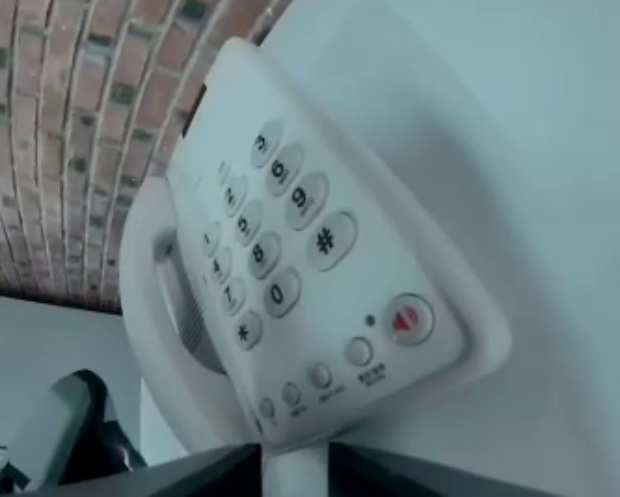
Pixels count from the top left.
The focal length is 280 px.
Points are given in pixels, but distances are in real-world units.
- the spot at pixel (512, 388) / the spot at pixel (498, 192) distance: 0.065 meters
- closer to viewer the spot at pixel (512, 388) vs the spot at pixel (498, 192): the spot at pixel (512, 388)
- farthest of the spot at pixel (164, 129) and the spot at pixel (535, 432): the spot at pixel (164, 129)
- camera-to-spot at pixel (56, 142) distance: 0.426 meters
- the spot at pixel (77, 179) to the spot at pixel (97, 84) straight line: 0.227 meters
